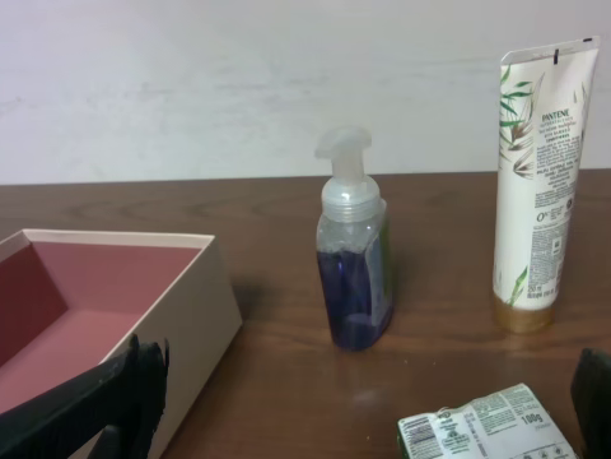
<question>Which side of the tube, left or right from the camera's view, is farther from the bottle at (353, 225) for a hand to reach in?</question>
<answer>Right</answer>
<question>If a robot used the tube's position as its estimate of where the bottle at (353, 225) is, which way would that estimate be off in the image, right or left?</question>
<answer>Right</answer>
<question>A caption banner slides in from one edge of the photo. From which edge, bottom or top, must it come to cover the bottle at (353, 225) before the tube?</question>
<answer>Bottom</answer>
